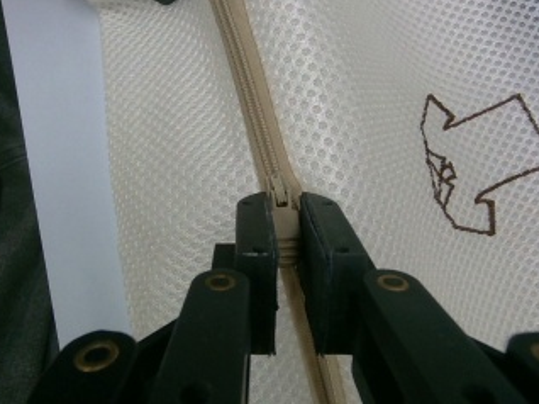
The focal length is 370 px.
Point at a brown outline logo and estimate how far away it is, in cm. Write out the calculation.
Location: (446, 177)
Edges: (489, 108), (492, 235)
Apparent size = sqrt((492 - 489)^2 + (235 - 108)^2) = 127 px
Actual size ≈ 5.5 cm
Distance = focal length * actual size / apparent size = 370 * 5.5 / 127 = 16.0 cm
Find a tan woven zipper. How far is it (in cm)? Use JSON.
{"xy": [275, 173], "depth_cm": 10.7}
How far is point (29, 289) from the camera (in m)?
0.226
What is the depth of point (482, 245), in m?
0.151
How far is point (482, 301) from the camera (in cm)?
14.7
